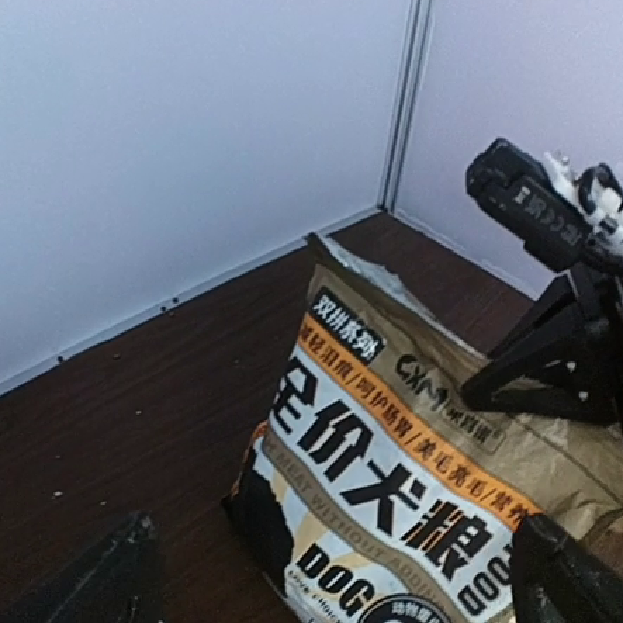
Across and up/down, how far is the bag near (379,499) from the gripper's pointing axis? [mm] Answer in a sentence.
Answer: In the tool frame, pointing the fingers straight at the bag near (379,499) calls for a shift of 24 mm right and 123 mm down.
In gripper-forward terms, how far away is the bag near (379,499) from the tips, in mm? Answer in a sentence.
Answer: The along-axis distance from the fingertips to the bag near (379,499) works out to 122 mm.
